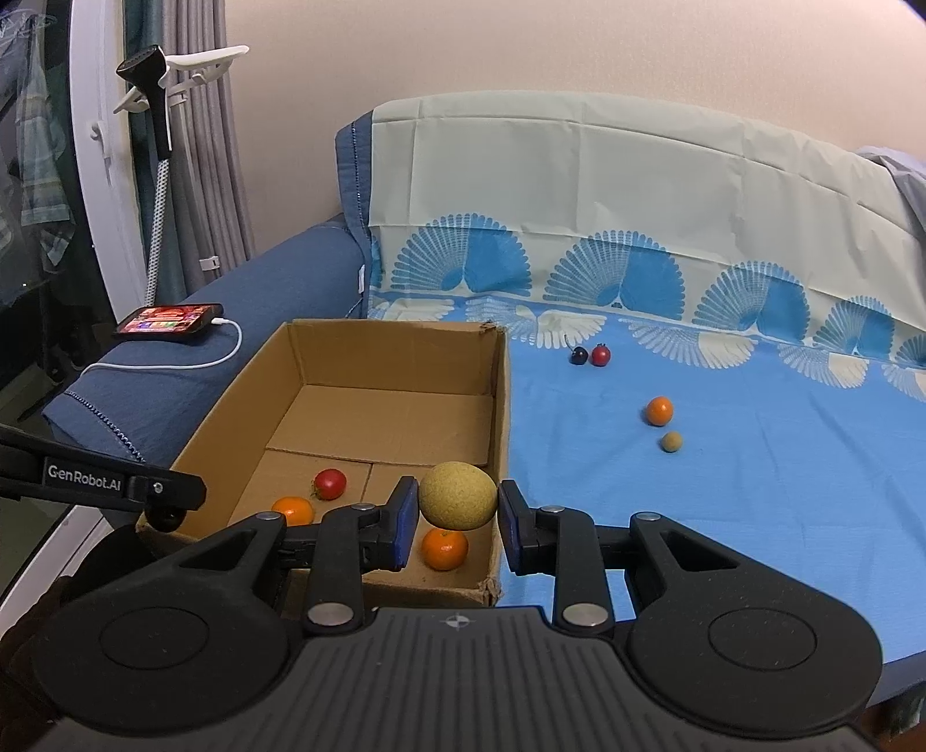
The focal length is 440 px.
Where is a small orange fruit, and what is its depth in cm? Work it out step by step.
Location: (445, 549)
Endpoints: (421, 547), (467, 553)
Apparent span = √((467 - 421)² + (553 - 547)²) = 46 px
Physical span ≈ 3.9 cm
Distance from the camera = focal length · physical span / apparent span = 440 · 3.9 / 46 = 37.3 cm
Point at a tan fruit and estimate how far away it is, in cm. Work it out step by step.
Location: (458, 497)
Endpoints: (458, 461), (458, 530)
Apparent span = 530 - 461 = 69 px
Physical span ≈ 2.3 cm
Distance from the camera = focal length · physical span / apparent span = 440 · 2.3 / 69 = 14.7 cm
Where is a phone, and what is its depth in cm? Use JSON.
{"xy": [152, 322], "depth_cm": 45.3}
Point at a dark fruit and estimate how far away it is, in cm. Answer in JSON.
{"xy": [599, 356], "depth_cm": 65.3}
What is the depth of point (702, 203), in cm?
66.1
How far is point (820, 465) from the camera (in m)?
0.439
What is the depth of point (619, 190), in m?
0.691
